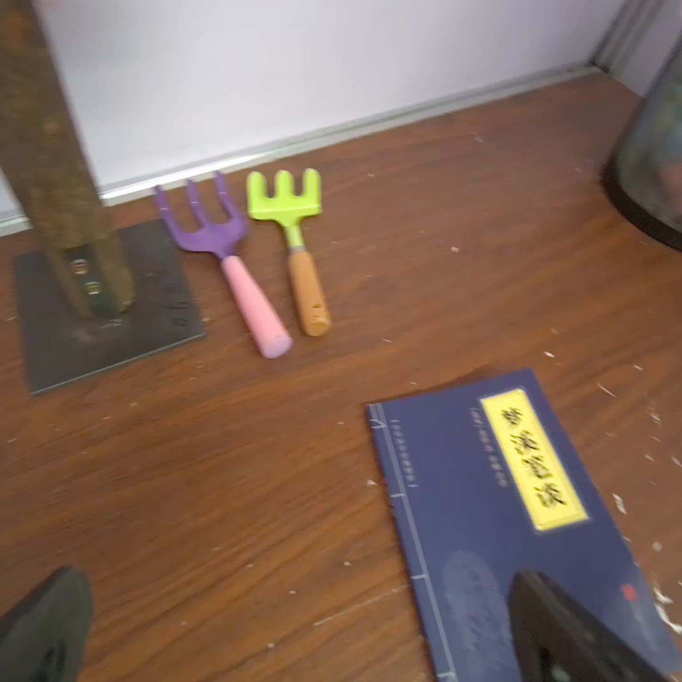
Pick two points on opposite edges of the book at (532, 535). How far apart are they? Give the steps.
Real size ≈ 15.0 cm
Opposite edges: (407, 568), (611, 515)
Size in pixels = √((611 − 407)² + (568 − 515)²) = 211 px
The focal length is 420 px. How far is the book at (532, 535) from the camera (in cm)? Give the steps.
Depth = focal length × real size ÷ size in pixels = 420 × 15.0 ÷ 211 = 29.9 cm
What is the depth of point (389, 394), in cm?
34.3
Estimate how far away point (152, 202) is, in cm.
44.4
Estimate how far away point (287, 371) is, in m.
0.349
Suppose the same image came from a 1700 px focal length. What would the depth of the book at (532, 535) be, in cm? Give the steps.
Depth = focal length × real size ÷ size in pixels = 1700 × 15.0 ÷ 211 = 120.9 cm
